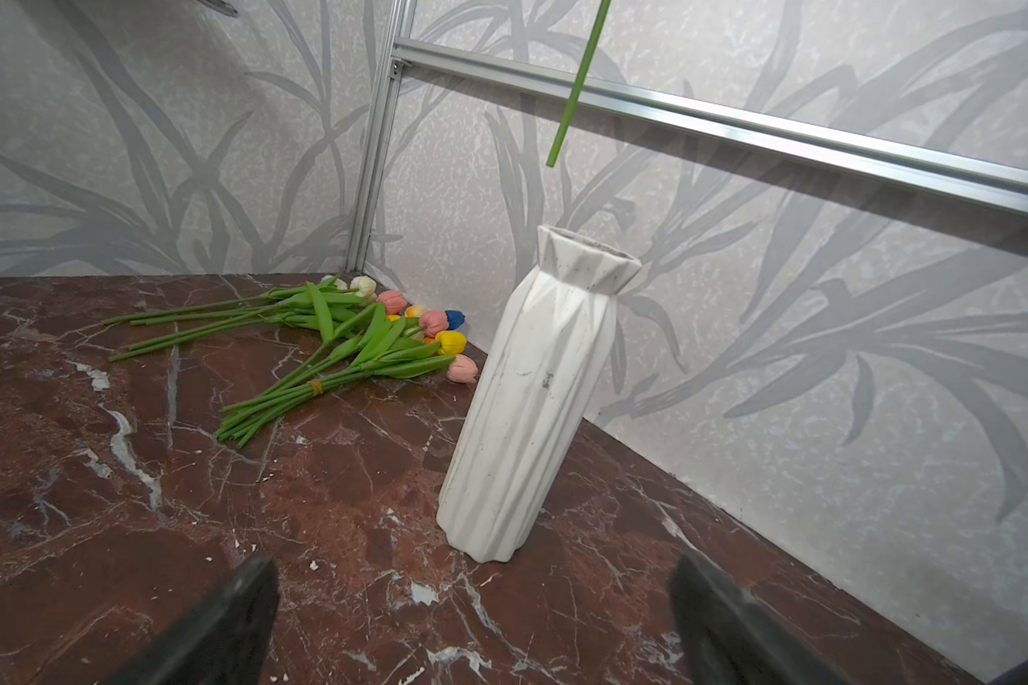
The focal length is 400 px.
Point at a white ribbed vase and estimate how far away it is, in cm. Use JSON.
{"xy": [550, 350], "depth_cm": 25.6}
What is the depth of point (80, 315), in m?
0.434
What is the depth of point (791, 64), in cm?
44.7
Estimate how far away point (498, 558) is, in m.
0.324
